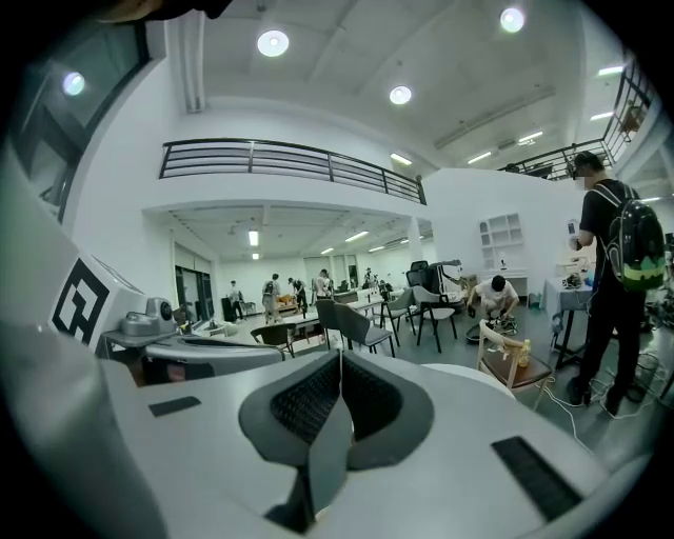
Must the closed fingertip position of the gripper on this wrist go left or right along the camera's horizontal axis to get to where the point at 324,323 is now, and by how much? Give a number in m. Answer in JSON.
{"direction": "left", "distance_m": 0.216}

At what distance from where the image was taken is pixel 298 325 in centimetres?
237.8

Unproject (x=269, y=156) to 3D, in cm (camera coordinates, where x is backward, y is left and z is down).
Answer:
(-251.0, 139.0, -220.8)

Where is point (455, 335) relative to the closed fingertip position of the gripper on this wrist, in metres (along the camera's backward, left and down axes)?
(-1.825, -1.657, 0.877)

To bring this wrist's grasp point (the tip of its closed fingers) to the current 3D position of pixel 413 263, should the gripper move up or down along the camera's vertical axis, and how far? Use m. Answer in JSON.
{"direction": "up", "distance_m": 0.193}

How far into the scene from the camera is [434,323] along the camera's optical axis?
177.4 cm

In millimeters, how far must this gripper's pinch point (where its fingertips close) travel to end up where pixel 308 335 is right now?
2821

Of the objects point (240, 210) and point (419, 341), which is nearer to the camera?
point (419, 341)

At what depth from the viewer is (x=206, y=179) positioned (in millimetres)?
1833

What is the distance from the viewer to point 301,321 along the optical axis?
7.948ft

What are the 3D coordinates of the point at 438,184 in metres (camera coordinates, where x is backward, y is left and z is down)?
(-3.959, -2.878, -2.572)

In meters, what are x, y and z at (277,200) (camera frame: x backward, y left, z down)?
(-2.407, 1.061, -1.173)

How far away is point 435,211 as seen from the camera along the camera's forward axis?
4202 millimetres

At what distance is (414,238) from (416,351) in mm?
3017

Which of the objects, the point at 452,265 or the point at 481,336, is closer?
the point at 481,336

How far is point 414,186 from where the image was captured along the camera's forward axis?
4579 mm

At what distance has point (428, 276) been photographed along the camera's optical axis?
2.781 metres

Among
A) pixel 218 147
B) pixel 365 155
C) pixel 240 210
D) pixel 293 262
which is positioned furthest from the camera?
pixel 293 262

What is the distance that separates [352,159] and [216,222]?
139.46 inches

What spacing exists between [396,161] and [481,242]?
16.586ft

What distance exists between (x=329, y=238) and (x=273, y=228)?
6.248ft

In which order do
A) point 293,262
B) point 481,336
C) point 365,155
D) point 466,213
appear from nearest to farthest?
point 481,336, point 466,213, point 365,155, point 293,262

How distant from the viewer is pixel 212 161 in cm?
200.7

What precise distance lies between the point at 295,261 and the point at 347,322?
5.034m

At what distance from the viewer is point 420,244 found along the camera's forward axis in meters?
3.999

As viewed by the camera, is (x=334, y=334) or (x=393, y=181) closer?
(x=334, y=334)

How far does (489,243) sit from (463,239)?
2.227 feet
